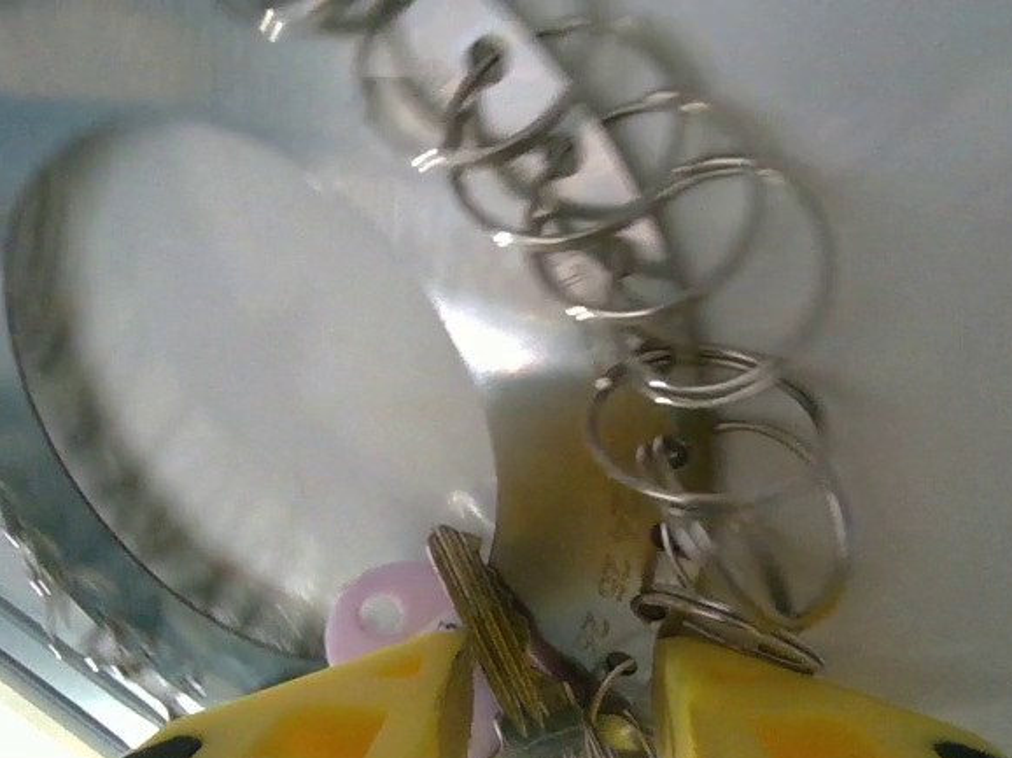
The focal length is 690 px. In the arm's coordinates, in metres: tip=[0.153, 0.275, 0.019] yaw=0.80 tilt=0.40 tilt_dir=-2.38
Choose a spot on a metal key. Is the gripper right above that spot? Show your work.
Metal key: at (498, 650)
Where the gripper would land: (565, 666)
Error right in the picture ~ -0.008 m
Error up in the picture ~ 0.004 m
Picture right, in the arm's axes = (cos(yaw), sin(yaw)) = (cos(0.80), sin(0.80)) = (0.697, 0.717)
Picture up, in the arm's axes = (-sin(yaw), cos(yaw)) = (-0.717, 0.697)
Move = error right * picture right + error up * picture up = -0.008 * (0.697, 0.717) + 0.004 * (-0.717, 0.697) = (-0.008, -0.003) m
Target = tip + move = (0.153, 0.275) + (-0.008, -0.003) = (0.145, 0.272) m
Distance to move = sqrt((-0.008)**2 + (-0.003)**2) = 0.009 m
Lined up (within 0.02 m)? 0.009 < 0.02, so yes
